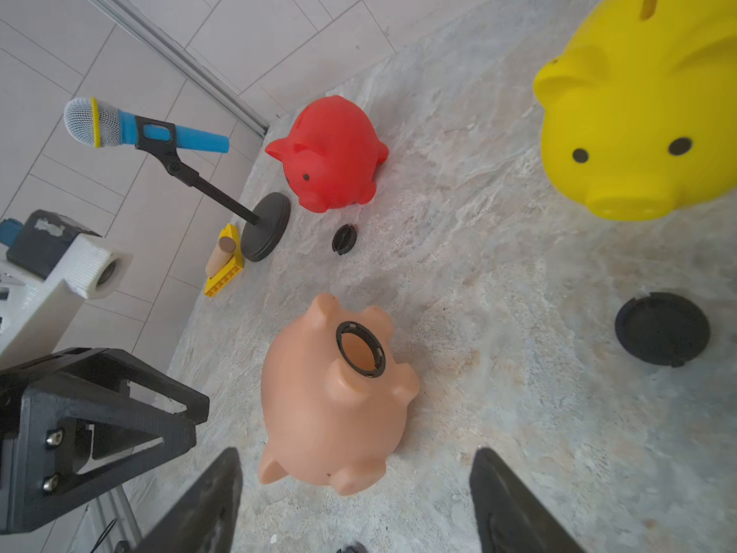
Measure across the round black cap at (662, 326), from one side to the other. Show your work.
True span ≈ 3.7 cm
Opposite edges: (653, 363), (671, 293)
Span in the image = √((671 - 653)² + (363 - 293)²) = 72 px
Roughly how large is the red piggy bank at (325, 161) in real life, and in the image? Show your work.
True span ≈ 11.2 cm
Opposite edges: (289, 184), (374, 130)
Span in the image = √((374 - 289)² + (184 - 130)²) = 101 px
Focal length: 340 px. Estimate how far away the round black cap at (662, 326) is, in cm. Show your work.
Depth = focal length × true span / span in the image = 340 × 3.7 / 72 = 17.5 cm
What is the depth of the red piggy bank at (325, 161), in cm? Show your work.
Depth = focal length × true span / span in the image = 340 × 11.2 / 101 = 37.7 cm
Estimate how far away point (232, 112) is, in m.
0.788
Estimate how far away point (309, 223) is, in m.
0.483
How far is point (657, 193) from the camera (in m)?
0.160
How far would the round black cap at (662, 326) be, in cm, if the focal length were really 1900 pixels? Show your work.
Depth = focal length × true span / span in the image = 1900 × 3.7 / 72 = 97.6 cm
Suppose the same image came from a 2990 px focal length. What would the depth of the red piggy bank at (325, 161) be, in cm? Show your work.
Depth = focal length × true span / span in the image = 2990 × 11.2 / 101 = 331.6 cm
